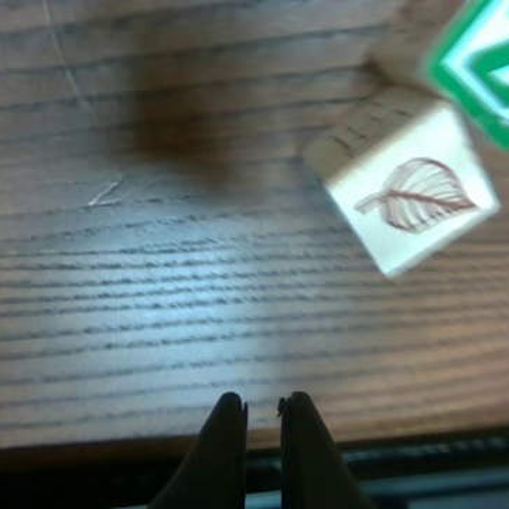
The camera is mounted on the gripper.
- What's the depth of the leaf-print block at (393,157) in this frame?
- The depth is 4 in.
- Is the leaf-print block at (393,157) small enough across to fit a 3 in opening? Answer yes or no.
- Yes
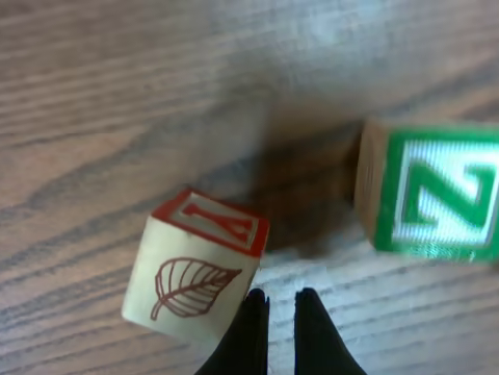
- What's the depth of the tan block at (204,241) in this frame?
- The depth is 3 in.
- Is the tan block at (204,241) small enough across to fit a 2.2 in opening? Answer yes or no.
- Yes
